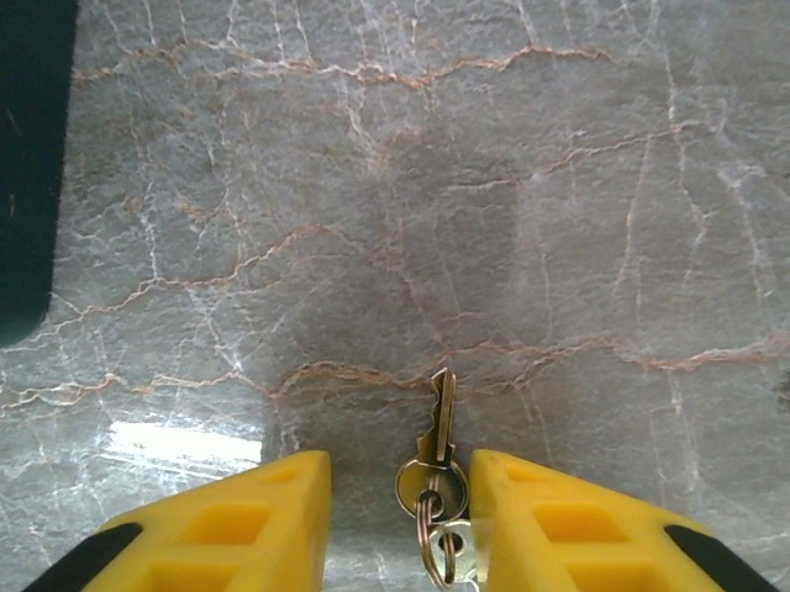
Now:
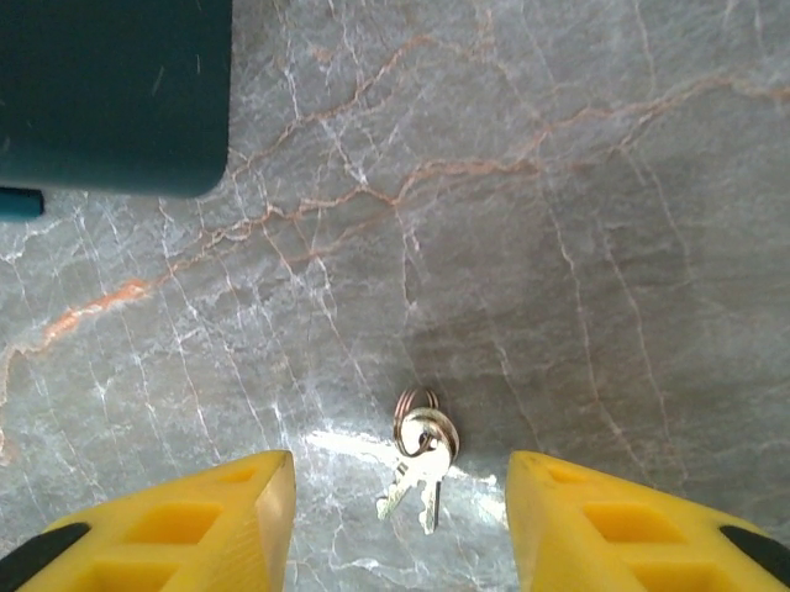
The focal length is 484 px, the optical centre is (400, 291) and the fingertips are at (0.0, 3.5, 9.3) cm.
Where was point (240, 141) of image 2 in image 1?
[69, 287]
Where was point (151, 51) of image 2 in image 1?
out of view
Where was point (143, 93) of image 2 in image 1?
out of view
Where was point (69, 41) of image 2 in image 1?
out of view
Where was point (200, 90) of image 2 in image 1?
[13, 230]
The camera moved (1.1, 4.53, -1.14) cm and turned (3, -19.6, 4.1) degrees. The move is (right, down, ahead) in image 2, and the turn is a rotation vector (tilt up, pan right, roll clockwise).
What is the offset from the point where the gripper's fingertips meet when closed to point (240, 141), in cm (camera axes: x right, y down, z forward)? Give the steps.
Match in image 1: (69, 287)
Lens distortion: small
Without the rotation = (69, 287) rotated by (-3, 19.6, -4.1) degrees = (273, 326)
Disparity in y = 326 − 141 = 185 px
Pixels from centre = 326 − 291 = 35 px
Depth = (focal length × move down − pixels from centre × move ahead) / disparity = (484 × 4.53 − 35 × (-1.14)) / 185 = (2192.52 − (-39.9)) / 185 = 2232.42 / 185 = 12.1 cm
Right of the camera = (x − centre x) × depth / focal length = (240 − 400) × 12.1 / 484 = -4.0 cm
Down from the camera = (y − centre y) × depth / focal length = (141 − 291) × 12.1 / 484 = -3.8 cm
Offset = (right, down, depth) − fingertips = (-4.0, -3.8, 12.1) − (0.0, 3.5, 9.3) = (-4.0, -7.3, 2.8) cm
Would the fingertips close on that exact spot? no
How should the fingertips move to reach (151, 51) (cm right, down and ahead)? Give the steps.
Match in image 1: out of view, so can't triangulate
Depth ≈ 9.6 cm
Right of the camera = (x − centre x) × depth / focal length = (151 − 400) × 9.6 / 484 = -4.9 cm
Down from the camera = (y − centre y) × depth / focal length = (51 − 291) × 9.6 / 484 = -4.8 cm
Offset = (right, down, depth) − fingertips = (-4.9, -4.8, 9.6) − (0.0, 3.5, 9.3) = (-4.9, -8.3, 0.3) cm
Would the fingertips close on that exact spot? no
